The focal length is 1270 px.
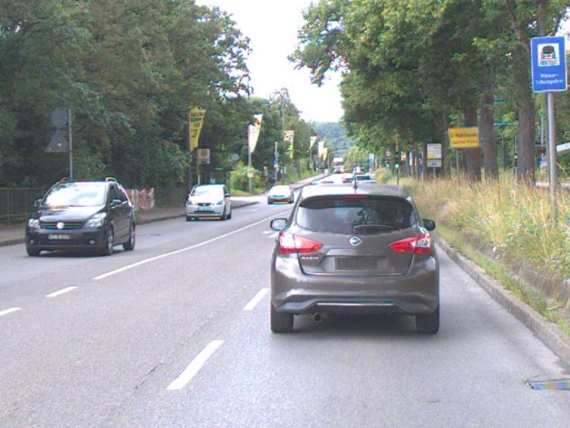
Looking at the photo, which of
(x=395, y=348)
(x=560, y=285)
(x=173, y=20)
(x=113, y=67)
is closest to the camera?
(x=395, y=348)

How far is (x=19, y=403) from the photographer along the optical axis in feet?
29.5

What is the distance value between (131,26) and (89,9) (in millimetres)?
14832

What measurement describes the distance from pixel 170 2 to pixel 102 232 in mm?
42742

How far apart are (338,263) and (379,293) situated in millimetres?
492

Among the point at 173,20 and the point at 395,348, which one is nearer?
the point at 395,348

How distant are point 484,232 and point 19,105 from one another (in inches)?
780

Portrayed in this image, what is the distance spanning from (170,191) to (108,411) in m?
64.0

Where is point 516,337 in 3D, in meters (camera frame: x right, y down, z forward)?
(2.37, 1.20, 12.92)

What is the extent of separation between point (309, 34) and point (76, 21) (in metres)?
12.4

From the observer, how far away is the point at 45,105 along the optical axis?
40587mm

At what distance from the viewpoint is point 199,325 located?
14.1 meters

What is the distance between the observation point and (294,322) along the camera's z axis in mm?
12855

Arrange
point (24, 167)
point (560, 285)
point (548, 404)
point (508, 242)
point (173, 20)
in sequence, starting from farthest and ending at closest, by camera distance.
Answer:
1. point (173, 20)
2. point (24, 167)
3. point (508, 242)
4. point (560, 285)
5. point (548, 404)

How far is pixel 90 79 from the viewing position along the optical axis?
48060 mm

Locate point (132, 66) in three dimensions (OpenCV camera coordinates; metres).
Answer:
(-6.14, -5.66, 51.34)

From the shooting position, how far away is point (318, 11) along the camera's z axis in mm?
51890

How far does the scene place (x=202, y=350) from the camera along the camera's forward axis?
12046 millimetres

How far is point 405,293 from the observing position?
12.4 metres

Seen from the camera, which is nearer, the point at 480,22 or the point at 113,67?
the point at 480,22

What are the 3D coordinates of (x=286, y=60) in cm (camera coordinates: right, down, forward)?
(7, -596, 5171)

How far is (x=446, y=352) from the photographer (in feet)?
39.3
